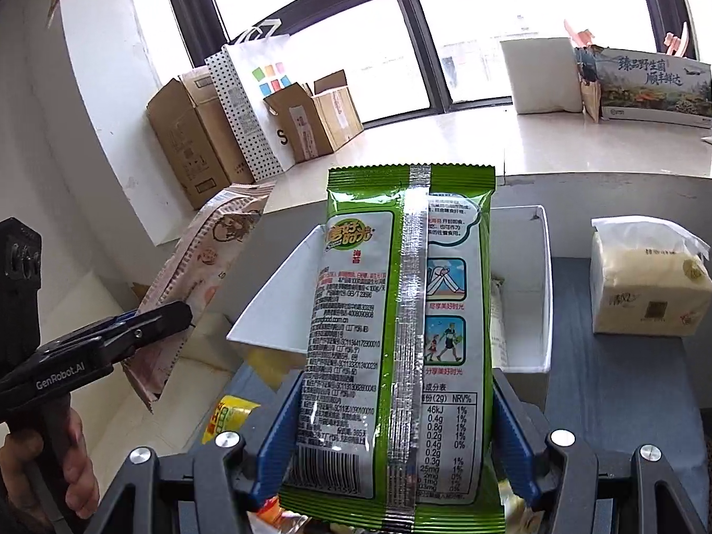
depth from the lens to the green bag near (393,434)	9 centimetres
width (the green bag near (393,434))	6 centimetres
